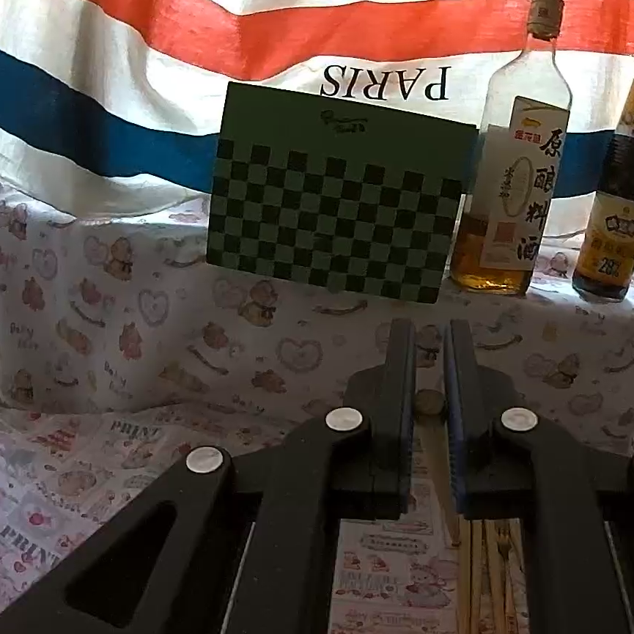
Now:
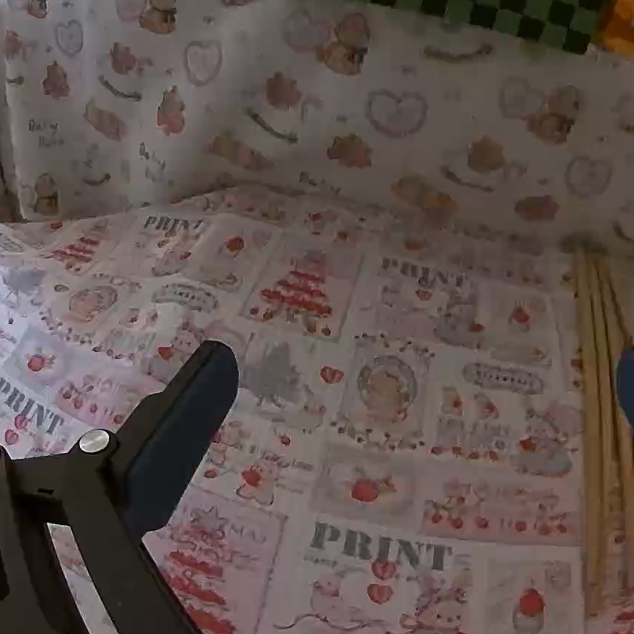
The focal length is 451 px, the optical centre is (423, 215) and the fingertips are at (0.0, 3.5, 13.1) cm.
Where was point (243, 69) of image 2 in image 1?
[185, 317]
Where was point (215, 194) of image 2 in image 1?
[166, 408]
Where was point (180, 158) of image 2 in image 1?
[138, 379]
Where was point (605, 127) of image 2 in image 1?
[465, 350]
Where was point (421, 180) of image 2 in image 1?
[324, 402]
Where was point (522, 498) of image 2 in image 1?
[408, 623]
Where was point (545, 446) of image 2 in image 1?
[427, 588]
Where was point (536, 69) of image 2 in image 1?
[401, 315]
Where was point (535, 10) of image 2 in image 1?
[393, 275]
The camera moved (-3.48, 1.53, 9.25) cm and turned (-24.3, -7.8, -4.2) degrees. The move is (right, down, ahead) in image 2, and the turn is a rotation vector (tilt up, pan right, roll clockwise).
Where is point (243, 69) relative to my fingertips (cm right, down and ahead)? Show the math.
Match in image 1: (185, 317)
Lens distortion: too large to triangulate
Depth by eye ~ 25.1 cm
Right of the camera ~ -11.0 cm
Down from the camera ~ -9.0 cm
From the fingertips = (right, down, depth) - fingertips = (-11.0, -9.0, 25.1) - (0.0, 3.5, 13.1) = (-11.0, -12.5, 12.0) cm
If I closed now, would that point be between the fingertips? no
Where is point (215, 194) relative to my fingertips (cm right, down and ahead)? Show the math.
Match in image 1: (166, 408)
Lens distortion: too large to triangulate
Depth by eye ~ 29.6 cm
Right of the camera ~ -14.8 cm
Down from the camera ~ -1.5 cm
From the fingertips = (right, down, depth) - fingertips = (-14.8, -1.5, 29.6) - (0.0, 3.5, 13.1) = (-14.8, -5.0, 16.5) cm
If I closed now, would that point be between the fingertips? no
